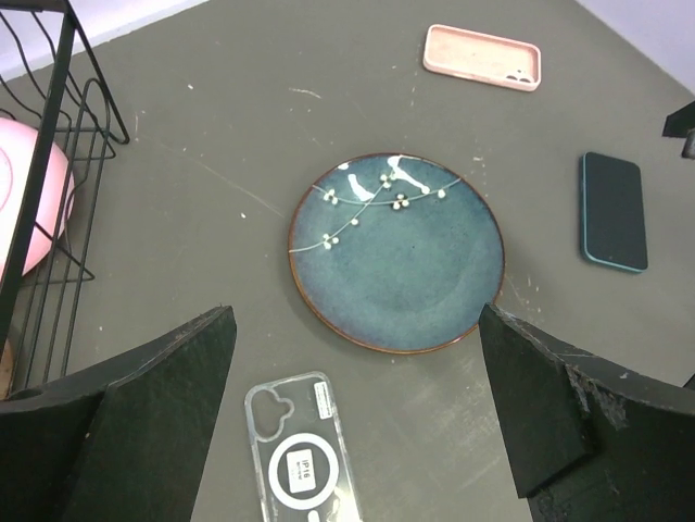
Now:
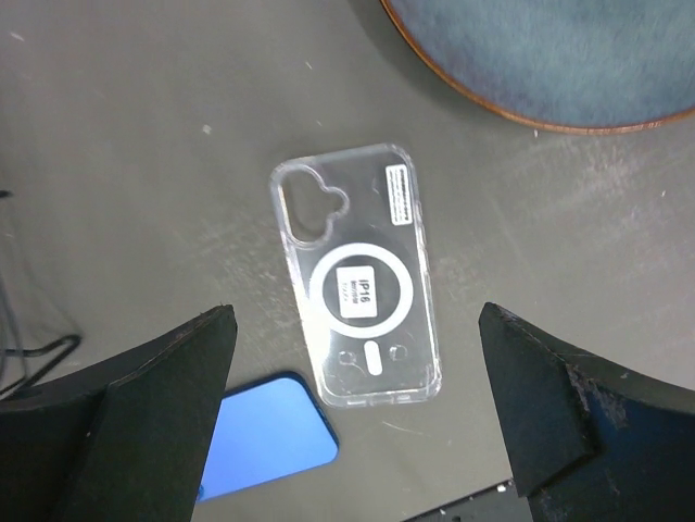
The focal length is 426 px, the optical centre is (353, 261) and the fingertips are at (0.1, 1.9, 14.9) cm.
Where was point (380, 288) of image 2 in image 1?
[316, 465]
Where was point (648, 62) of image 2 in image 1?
[432, 322]
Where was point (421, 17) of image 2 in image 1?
[326, 308]
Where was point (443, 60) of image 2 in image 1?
[338, 325]
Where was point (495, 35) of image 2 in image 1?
[361, 314]
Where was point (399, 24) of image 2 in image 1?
[315, 311]
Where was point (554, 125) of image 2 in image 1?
[396, 351]
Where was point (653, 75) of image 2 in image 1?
[436, 326]
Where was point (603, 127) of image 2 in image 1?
[419, 350]
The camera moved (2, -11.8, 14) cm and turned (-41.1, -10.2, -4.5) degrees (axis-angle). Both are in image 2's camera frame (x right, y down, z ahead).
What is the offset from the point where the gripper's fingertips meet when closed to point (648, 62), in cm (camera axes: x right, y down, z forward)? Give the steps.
In image 1: (432, 322)
Lens distortion: small
Corrected for the turn = (432, 322) rotated by (41.1, 10.2, 4.5) degrees = (548, -10)
Parallax in x = 548 - 648 = -100 px
Pixels from centre = 548 - 353 = 195 px
Depth = (focal length × move right - pixels from centre × move ahead) / parallax = (426 × 2 - 195 × 14) / (-100) = (852 - 2730) / (-100) = -1878 / (-100) = 18.8 cm
Right of the camera ≈ 13.3 cm
Down from the camera ≈ -8.9 cm
Offset = (right, down, depth) - fingertips = (13.3, -8.9, 18.8) - (0.1, 1.9, 14.9) = (13.2, -10.8, 3.9) cm
Between the fingers? no
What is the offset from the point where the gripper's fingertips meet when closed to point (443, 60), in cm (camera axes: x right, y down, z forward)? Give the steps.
In image 1: (338, 325)
Lens distortion: small
Corrected for the turn = (338, 325) rotated by (41.1, 10.2, 4.5) degrees = (430, -11)
Parallax in y = -11 - 60 = -71 px
Pixels from centre = -11 - 261 = -272 px
Depth = (focal length × move down - pixels from centre × move ahead) / parallax = (426 × (-11.8) - (-272) × 14) / (-71) = (-5026.8 - (-3808)) / (-71) = -1218.8 / (-71) = 17.2 cm
Right of the camera = (x - centre x) × depth / focal length = (443 - 353) × 17.2 / 426 = 3.6 cm
Down from the camera = (y - centre y) × depth / focal length = (60 - 261) × 17.2 / 426 = -8.1 cm
Offset = (right, down, depth) - fingertips = (3.6, -8.1, 17.2) - (0.1, 1.9, 14.9) = (3.5, -10.0, 2.3) cm
Between the fingers? no
